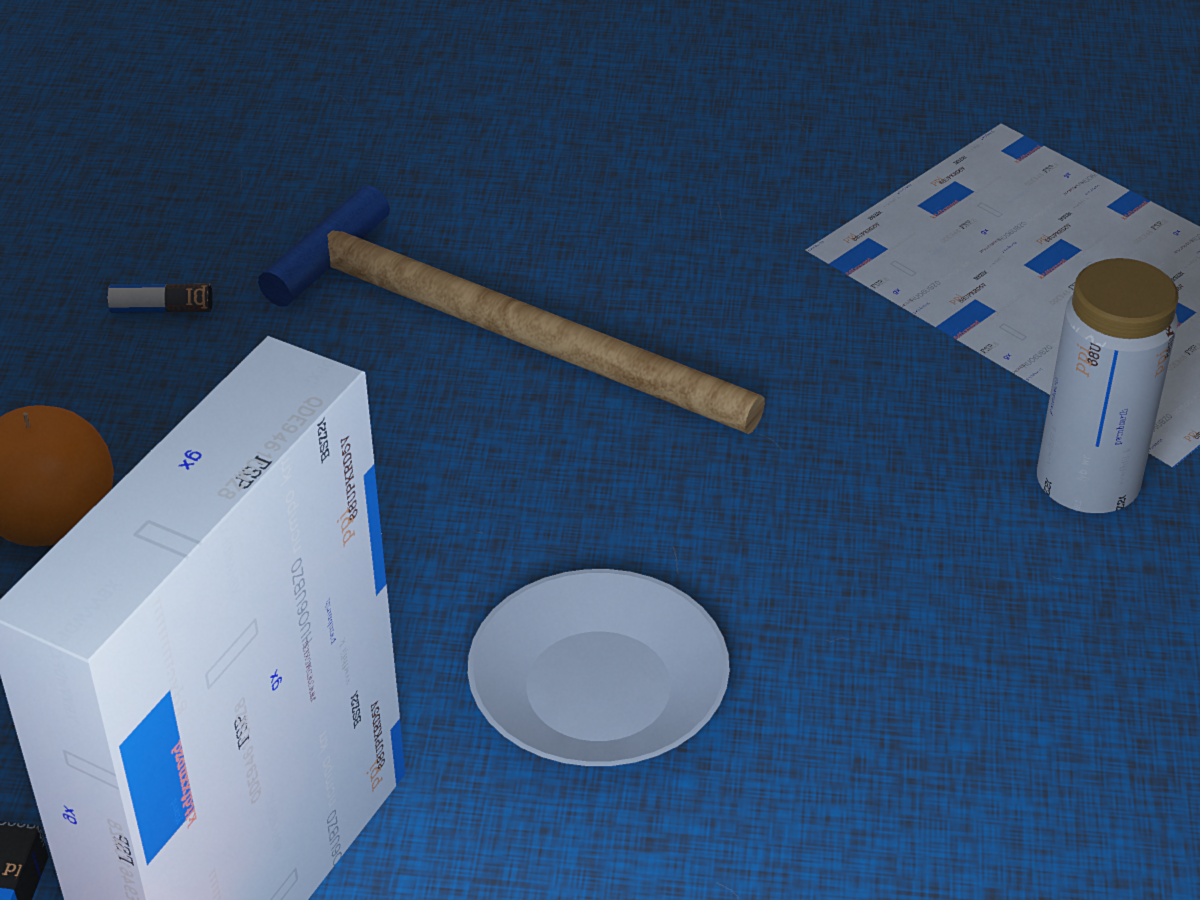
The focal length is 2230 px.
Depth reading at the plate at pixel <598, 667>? 1.22 m
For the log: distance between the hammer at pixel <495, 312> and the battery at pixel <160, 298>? 0.22 m
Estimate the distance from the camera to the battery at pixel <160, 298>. 1.44 m
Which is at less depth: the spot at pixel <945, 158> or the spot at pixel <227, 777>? the spot at pixel <227, 777>
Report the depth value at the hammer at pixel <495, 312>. 1.42 m
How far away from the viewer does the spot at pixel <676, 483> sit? 1.33 m
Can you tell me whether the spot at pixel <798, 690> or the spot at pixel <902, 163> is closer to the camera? the spot at pixel <798, 690>
